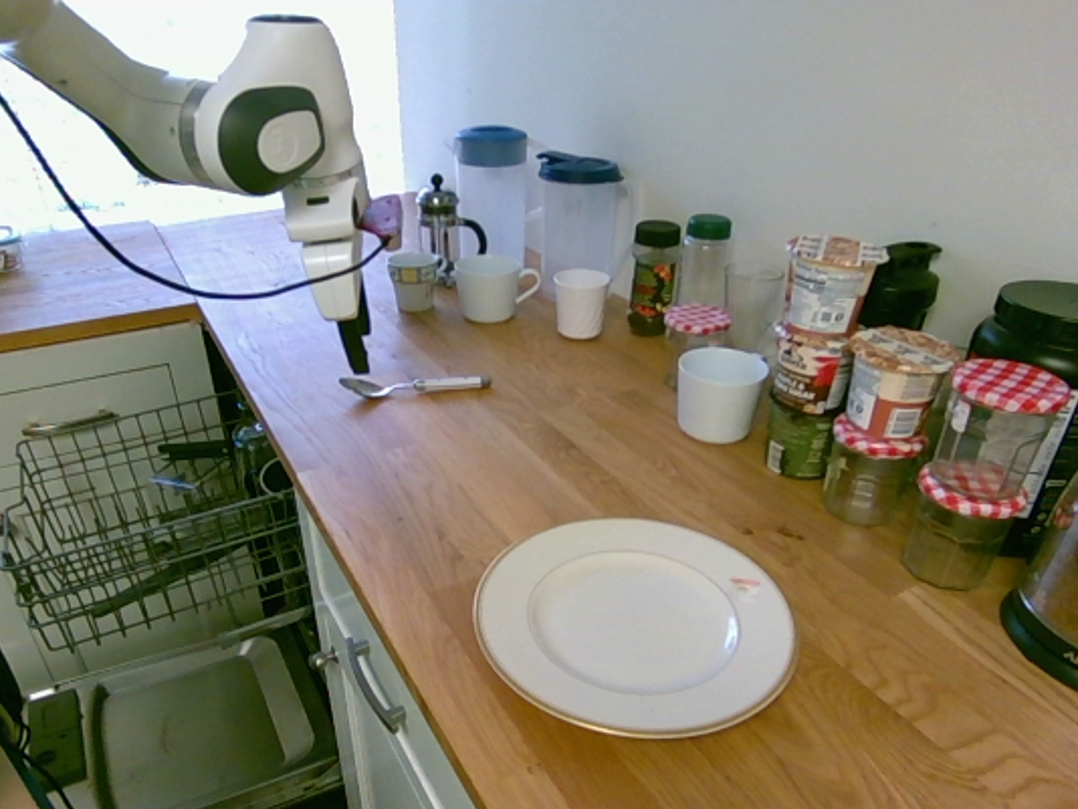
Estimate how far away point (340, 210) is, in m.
0.74
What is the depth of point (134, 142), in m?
0.68
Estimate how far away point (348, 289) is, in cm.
75.9
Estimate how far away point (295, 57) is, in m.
0.67
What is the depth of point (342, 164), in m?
0.74
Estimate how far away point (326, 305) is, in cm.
76.7
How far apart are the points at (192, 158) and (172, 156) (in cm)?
2.5
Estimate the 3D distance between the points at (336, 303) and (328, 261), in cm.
4.2
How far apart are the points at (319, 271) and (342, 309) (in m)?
0.04
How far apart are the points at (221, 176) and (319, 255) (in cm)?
11.2
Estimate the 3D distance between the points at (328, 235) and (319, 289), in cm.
5.3
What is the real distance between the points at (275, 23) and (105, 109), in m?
0.16
